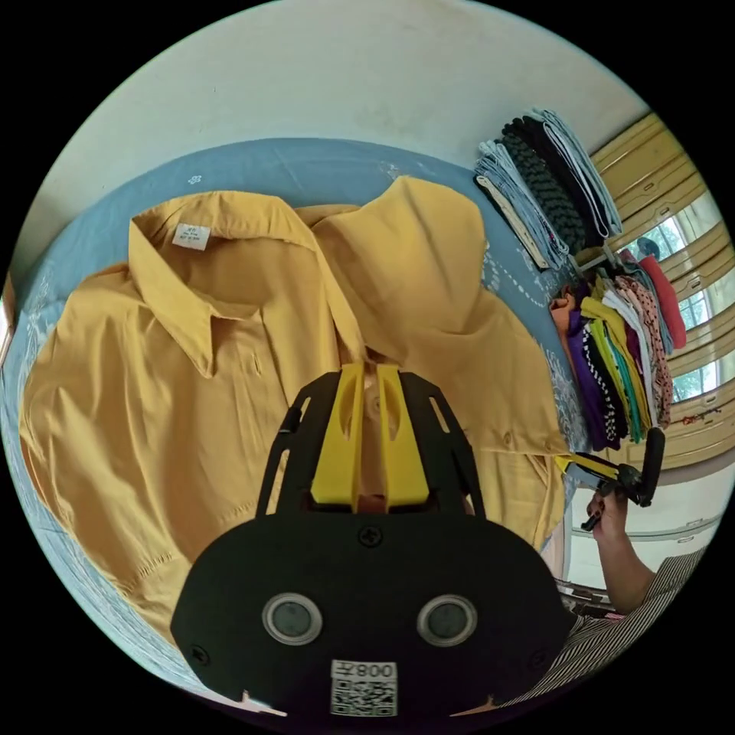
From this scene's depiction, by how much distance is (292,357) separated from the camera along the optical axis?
0.200m

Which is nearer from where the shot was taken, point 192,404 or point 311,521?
point 311,521

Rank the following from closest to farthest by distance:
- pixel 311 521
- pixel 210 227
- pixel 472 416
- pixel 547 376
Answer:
pixel 311 521
pixel 210 227
pixel 472 416
pixel 547 376

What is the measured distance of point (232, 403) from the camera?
173mm

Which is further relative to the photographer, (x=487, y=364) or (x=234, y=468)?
(x=487, y=364)

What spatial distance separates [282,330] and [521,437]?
352mm

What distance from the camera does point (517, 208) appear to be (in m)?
0.422

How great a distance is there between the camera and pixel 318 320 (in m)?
0.216

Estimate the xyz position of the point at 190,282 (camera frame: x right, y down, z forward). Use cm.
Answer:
(-18.7, -9.5, 16.6)

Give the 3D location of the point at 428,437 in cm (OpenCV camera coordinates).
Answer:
(2.3, 2.4, 7.9)

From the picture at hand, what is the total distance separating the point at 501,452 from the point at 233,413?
0.323 metres

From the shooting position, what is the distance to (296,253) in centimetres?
21.6

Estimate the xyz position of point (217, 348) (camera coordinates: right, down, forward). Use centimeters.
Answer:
(-14.5, -2.4, 17.5)

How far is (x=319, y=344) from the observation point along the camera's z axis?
0.212 metres

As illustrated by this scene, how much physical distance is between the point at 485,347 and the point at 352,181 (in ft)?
1.178

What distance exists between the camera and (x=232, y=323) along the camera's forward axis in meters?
0.183

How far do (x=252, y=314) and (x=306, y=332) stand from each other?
5.9 centimetres

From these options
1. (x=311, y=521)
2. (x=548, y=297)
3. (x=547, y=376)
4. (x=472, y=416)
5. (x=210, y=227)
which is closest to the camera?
(x=311, y=521)

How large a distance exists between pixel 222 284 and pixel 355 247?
0.158m

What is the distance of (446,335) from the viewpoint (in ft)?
0.829

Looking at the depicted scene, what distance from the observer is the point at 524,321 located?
0.367 meters

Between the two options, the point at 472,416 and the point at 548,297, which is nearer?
the point at 472,416

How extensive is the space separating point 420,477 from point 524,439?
1.010ft
